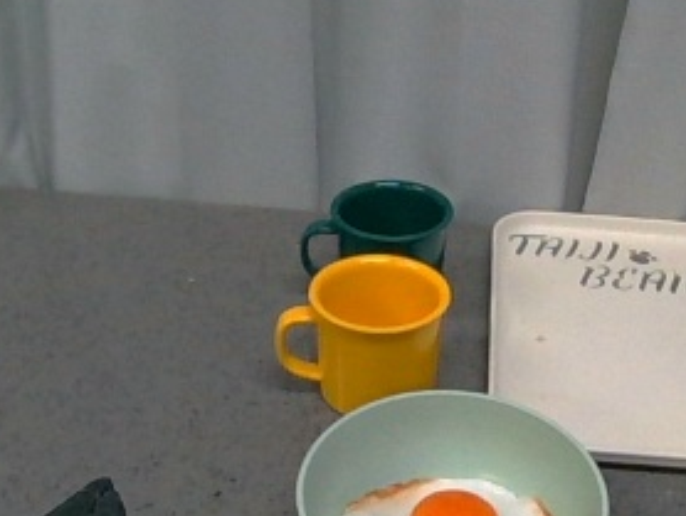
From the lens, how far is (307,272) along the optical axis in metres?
0.690

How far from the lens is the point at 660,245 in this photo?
721 mm

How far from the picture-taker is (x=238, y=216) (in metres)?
0.766

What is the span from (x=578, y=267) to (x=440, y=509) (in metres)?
0.296

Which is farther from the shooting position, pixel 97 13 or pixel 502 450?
pixel 97 13

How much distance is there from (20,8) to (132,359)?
29.4 cm

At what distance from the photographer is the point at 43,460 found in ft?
1.705

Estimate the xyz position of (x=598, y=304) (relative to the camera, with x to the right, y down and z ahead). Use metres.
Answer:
(0.172, 0.032, 0.649)

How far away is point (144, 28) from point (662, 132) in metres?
0.370

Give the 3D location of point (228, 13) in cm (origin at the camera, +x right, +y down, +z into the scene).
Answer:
(-7.7, -16.6, 70.0)

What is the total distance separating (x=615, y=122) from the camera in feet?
2.254

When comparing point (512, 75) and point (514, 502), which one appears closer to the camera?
point (514, 502)

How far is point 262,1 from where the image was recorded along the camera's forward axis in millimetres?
692

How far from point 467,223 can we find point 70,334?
0.304 m

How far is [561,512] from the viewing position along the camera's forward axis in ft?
1.433

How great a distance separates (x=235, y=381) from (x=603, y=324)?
0.238 metres

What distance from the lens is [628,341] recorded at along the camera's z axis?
610 millimetres

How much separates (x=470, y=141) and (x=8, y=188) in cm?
36.8

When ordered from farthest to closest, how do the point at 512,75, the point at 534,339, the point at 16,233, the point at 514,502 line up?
the point at 16,233 > the point at 512,75 > the point at 534,339 > the point at 514,502

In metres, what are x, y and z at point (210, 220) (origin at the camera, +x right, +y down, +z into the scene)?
(-0.098, -0.027, 0.762)

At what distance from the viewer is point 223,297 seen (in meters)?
0.664

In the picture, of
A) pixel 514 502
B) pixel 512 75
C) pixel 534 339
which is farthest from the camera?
pixel 512 75

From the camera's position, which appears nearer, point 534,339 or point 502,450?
point 502,450
